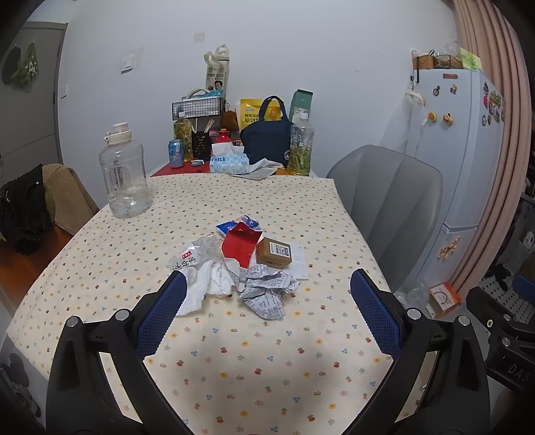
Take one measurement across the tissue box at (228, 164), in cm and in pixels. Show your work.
Real span ≈ 13.6 cm
Edge pixels: (209, 164), (248, 164)
Span in pixels = 248 − 209 = 39 px
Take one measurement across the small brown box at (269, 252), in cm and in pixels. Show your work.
Real span ≈ 5.3 cm
Edge pixels: (256, 249), (291, 257)
Span in pixels = √((291 − 256)² + (257 − 249)²) = 36 px
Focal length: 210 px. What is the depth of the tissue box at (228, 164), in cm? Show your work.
Depth = focal length × real span / span in pixels = 210 × 13.6 / 39 = 73.2 cm
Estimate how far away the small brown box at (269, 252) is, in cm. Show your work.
Depth = focal length × real span / span in pixels = 210 × 5.3 / 36 = 30.9 cm
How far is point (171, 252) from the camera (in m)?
0.338
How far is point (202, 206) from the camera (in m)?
0.493
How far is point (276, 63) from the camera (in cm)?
88.6
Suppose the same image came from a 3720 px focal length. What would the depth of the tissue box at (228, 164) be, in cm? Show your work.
Depth = focal length × real span / span in pixels = 3720 × 13.6 / 39 = 1297.2 cm
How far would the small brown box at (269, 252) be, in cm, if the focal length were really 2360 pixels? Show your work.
Depth = focal length × real span / span in pixels = 2360 × 5.3 / 36 = 347.4 cm
